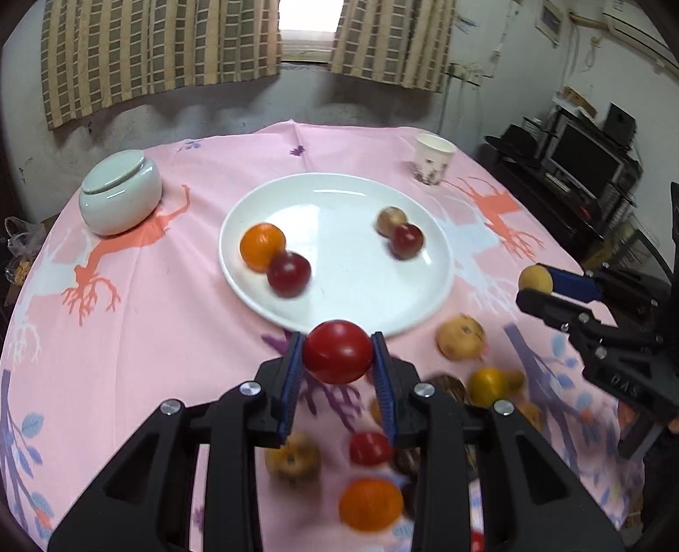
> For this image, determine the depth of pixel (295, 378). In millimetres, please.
About 91 mm.
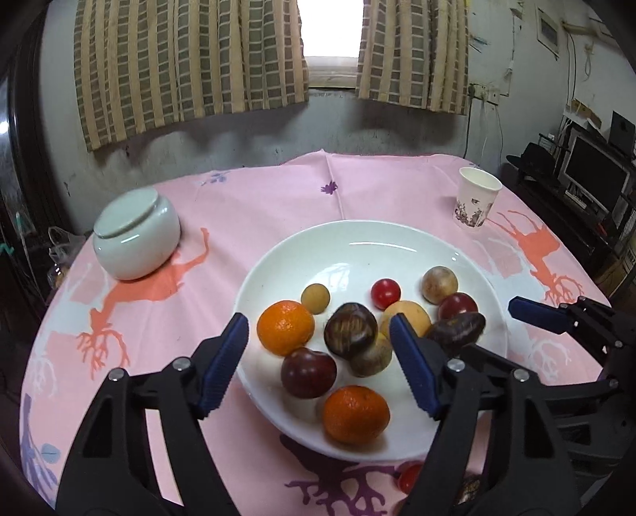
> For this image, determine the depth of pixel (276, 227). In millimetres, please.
About 322 mm.
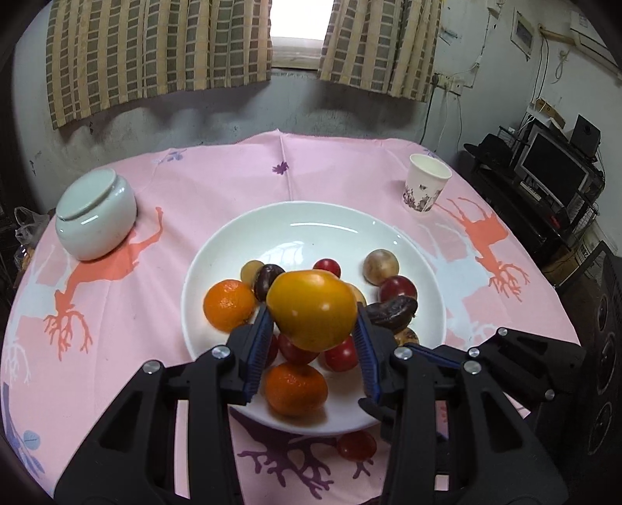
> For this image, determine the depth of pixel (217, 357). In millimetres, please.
About 73 mm.
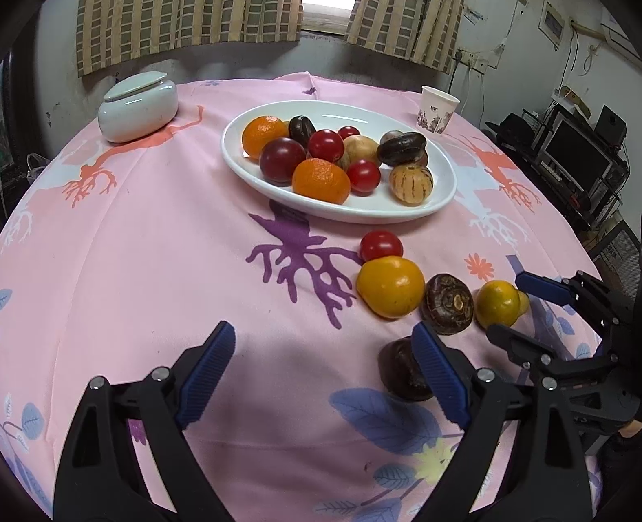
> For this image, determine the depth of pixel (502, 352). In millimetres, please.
About 150 mm.
